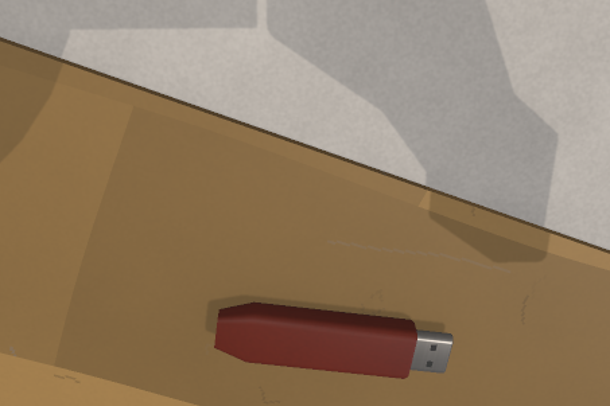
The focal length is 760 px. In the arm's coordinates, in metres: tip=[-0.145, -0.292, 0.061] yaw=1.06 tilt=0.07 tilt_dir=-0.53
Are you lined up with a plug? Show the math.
Plug: pixel (330, 340)
Spot straight below the gripper: (294, 241)
Error right in the image ≈ 0.006 m
Error up in the image ≈ -0.017 m
Image right, in the arm's axes = (cos(yaw), sin(yaw)) = (cos(1.06), sin(1.06)) = (0.489, 0.872)
Image up, in the arm's axes = (-sin(yaw), cos(yaw)) = (-0.872, 0.489)
Move = error right × image right + error up × image up = 0.006 × (0.489, 0.872) + (-0.017) × (-0.872, 0.489) = (0.018, -0.003) m
Target = tip + move = (-0.145, -0.292) + (0.018, -0.003) = (-0.127, -0.295) m
Length of the move = √(0.018² + (-0.003)²) = 0.018 m
Lined up (within 0.02 m)? 0.018 < 0.02, so yes
